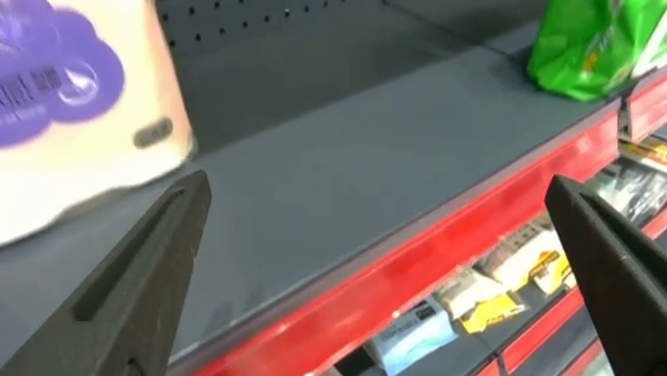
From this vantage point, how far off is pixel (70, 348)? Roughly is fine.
7 cm.
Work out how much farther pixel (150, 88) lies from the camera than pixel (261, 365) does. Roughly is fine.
5 cm.
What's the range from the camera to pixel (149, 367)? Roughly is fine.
9 cm.
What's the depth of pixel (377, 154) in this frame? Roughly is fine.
32 cm.
